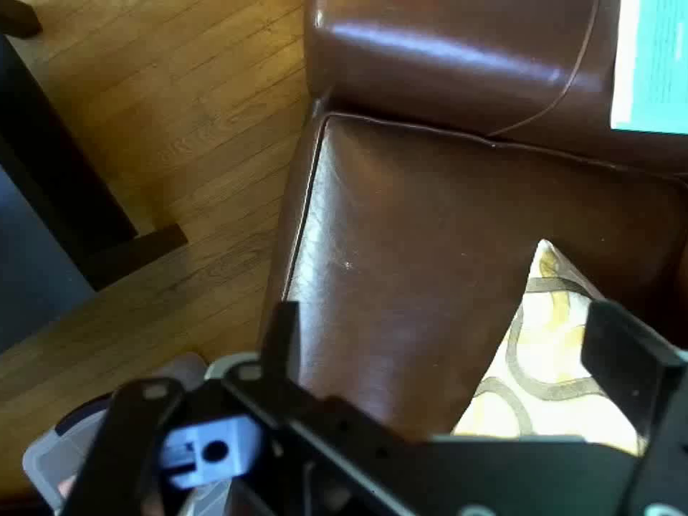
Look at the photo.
1. Which is closer: the spot at 498,40, the spot at 183,196? Use a full sentence.
Between the spot at 498,40 and the spot at 183,196, the lens is nearest to the spot at 498,40.
2. Give me the range from the camera to the spot at 124,485. (in centimeters) Use a full sentence.
Measured from the camera, the spot at 124,485 is 8.2 centimeters away.
3. Next, the distance between the spot at 570,228 and the spot at 124,485. (in centimeters) Use a full sentence.
The Euclidean distance from the spot at 570,228 to the spot at 124,485 measures 60.0 centimeters.
